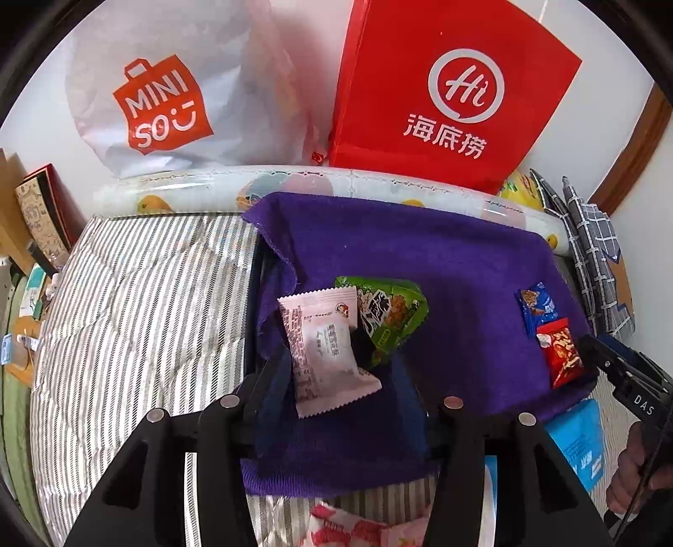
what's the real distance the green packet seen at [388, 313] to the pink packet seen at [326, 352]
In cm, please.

About 4.4 cm apart.

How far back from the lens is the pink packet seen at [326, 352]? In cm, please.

It's 15.1 cm away.

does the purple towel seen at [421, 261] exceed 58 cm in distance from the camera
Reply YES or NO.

NO.

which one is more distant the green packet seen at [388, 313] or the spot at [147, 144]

the spot at [147, 144]

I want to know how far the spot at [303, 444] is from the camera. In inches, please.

About 5.2 in from the camera.

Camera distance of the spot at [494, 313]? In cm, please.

22.0 cm.

